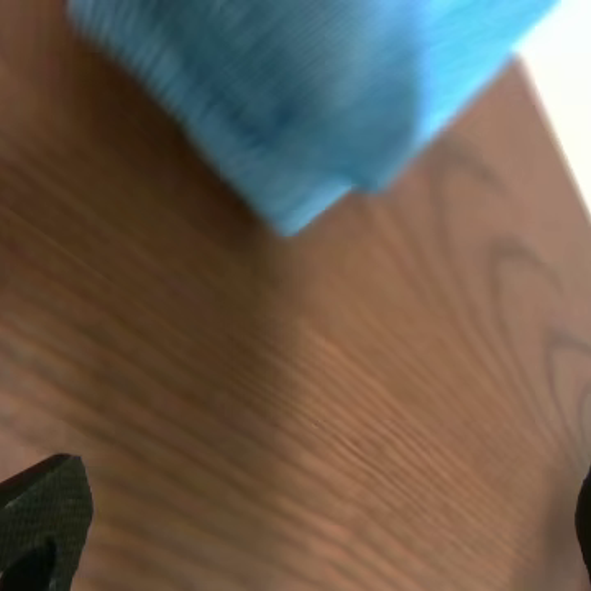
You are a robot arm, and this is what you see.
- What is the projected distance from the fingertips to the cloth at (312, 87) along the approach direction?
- 110 millimeters.
